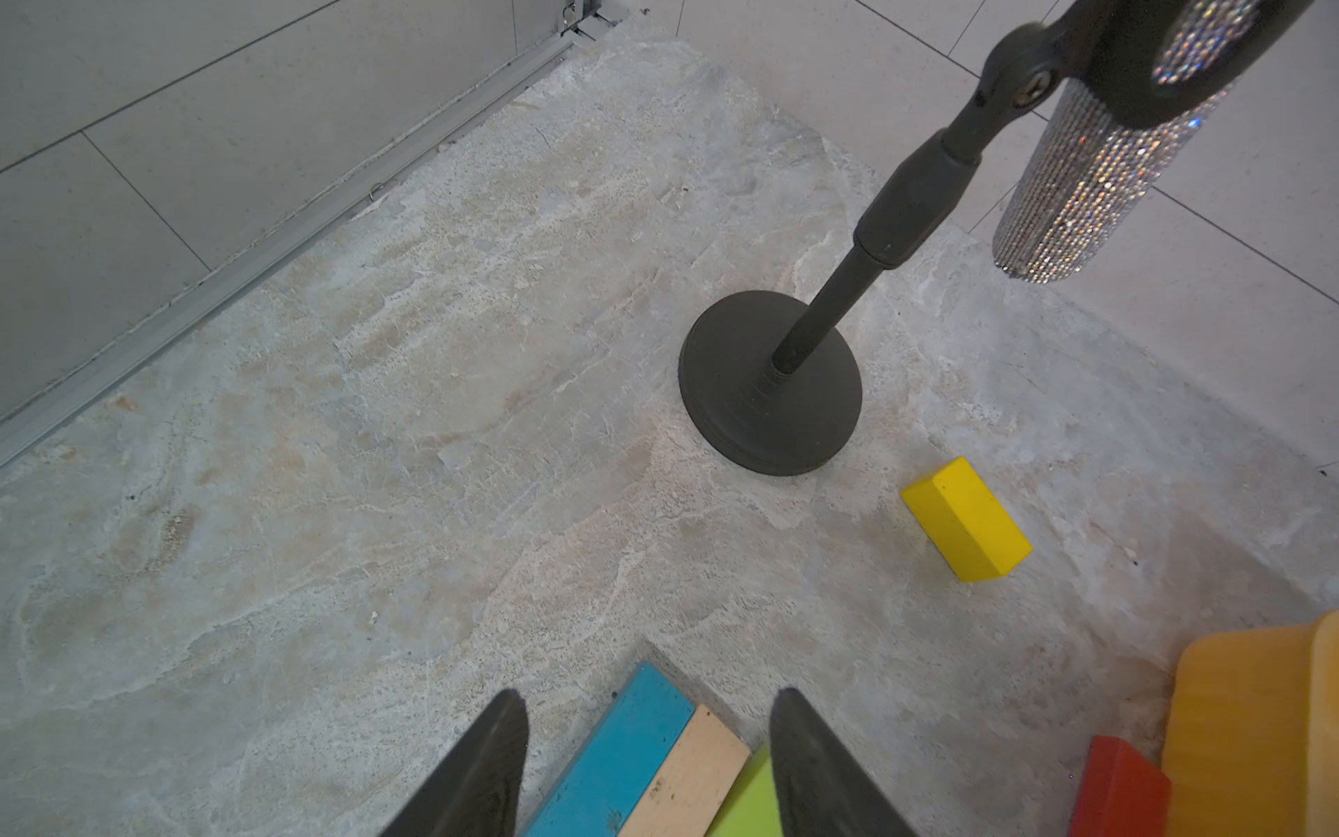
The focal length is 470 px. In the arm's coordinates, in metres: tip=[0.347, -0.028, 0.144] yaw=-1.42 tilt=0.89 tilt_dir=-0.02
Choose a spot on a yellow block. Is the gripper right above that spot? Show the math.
Yellow block: at (978, 538)
Spot straight below the gripper: (593, 675)
Error right in the image ≈ 0.193 m
Error up in the image ≈ 0.059 m
Image right, in the arm's axes = (cos(yaw), sin(yaw)) = (cos(-1.42), sin(-1.42)) = (0.150, -0.989)
Image up, in the arm's axes = (-sin(yaw), cos(yaw)) = (0.989, 0.150)
Move = error right × image right + error up × image up = 0.193 × (0.150, -0.989) + 0.059 × (0.989, 0.150) = (0.087, -0.182) m
Target = tip + move = (0.347, -0.028) + (0.087, -0.182) = (0.434, -0.210) m
Distance to move = √(0.087² + (-0.182)²) = 0.202 m
Lined up (within 0.02 m)? 0.202 ≥ 0.02, so no
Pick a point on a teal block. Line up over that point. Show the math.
Teal block: at (611, 771)
Spot straight below the gripper: (593, 675)
Error right in the image ≈ 0.007 m
Error up in the image ≈ -0.033 m
Image right, in the arm's axes = (cos(yaw), sin(yaw)) = (cos(-1.42), sin(-1.42)) = (0.150, -0.989)
Image up, in the arm's axes = (-sin(yaw), cos(yaw)) = (0.989, 0.150)
Move = error right × image right + error up × image up = 0.007 × (0.150, -0.989) + (-0.033) × (0.989, 0.150) = (-0.032, -0.012) m
Target = tip + move = (0.347, -0.028) + (-0.032, -0.012) = (0.315, -0.040) m
Distance to move = √((-0.032)² + (-0.012)²) = 0.034 m
Already lined up (within 0.02 m)? 0.034 ≥ 0.02, so no
